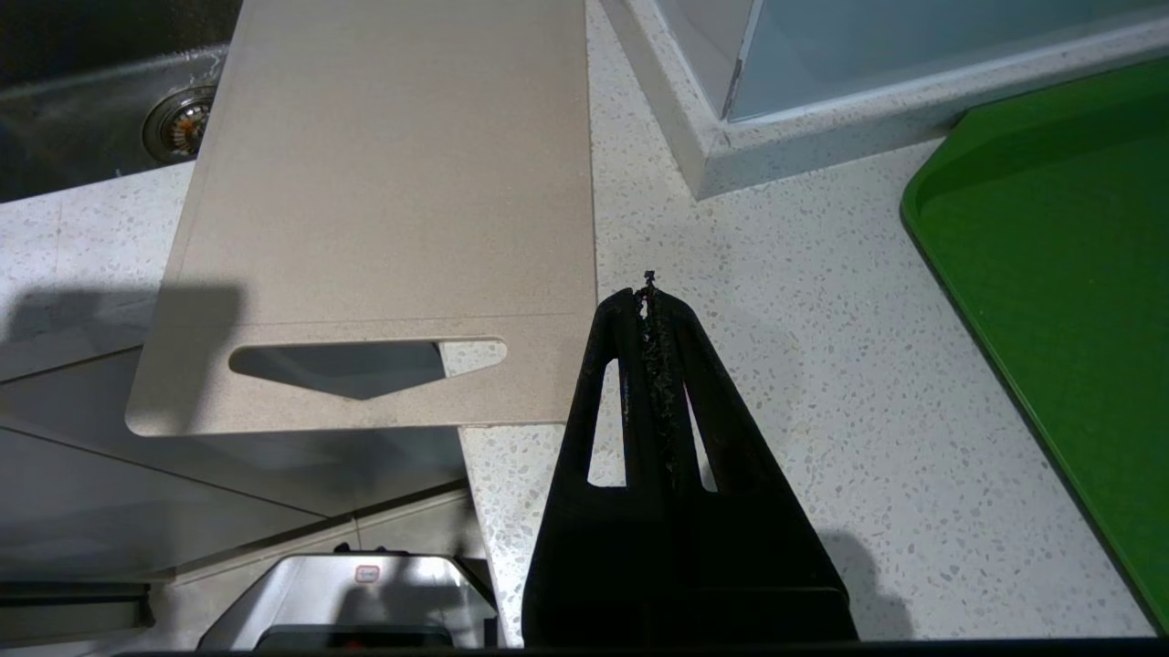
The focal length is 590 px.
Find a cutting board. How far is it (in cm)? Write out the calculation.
Location: (387, 220)
Opposite edges: (181, 217), (592, 217)
Apparent size = 592 - 181 = 411 px
True size ≈ 25.1 cm
Depth = focal length × true size / apparent size = 590 × 25.1 / 411 = 36.0 cm
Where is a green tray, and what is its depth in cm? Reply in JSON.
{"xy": [1037, 197], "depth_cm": 34.6}
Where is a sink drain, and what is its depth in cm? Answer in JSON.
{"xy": [176, 121], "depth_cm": 72.0}
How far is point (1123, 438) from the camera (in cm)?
28.2
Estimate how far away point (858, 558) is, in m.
0.266
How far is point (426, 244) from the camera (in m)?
0.346
